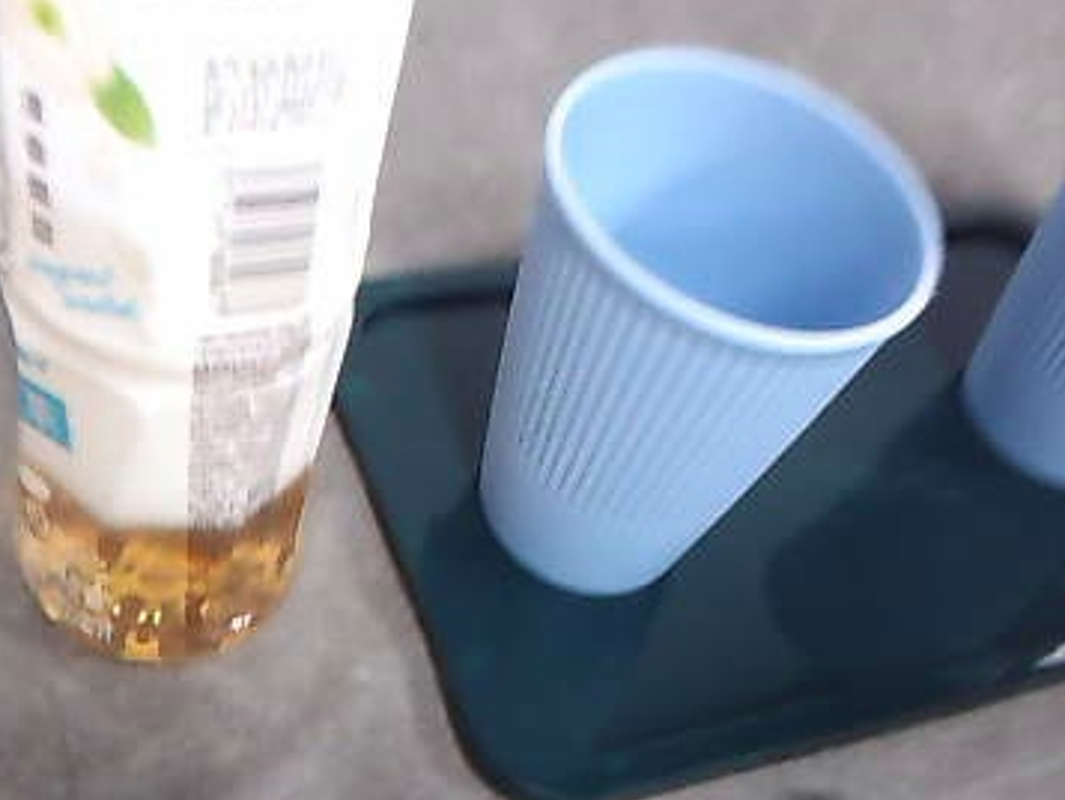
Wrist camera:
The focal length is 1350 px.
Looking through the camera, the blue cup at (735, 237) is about 31.6 cm away.
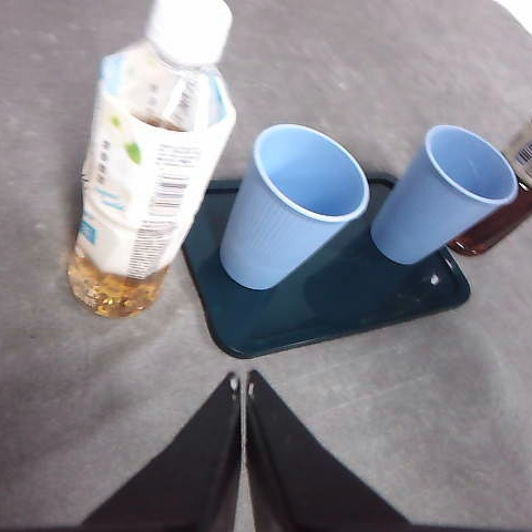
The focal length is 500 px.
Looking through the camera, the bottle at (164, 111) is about 21.9 cm away.
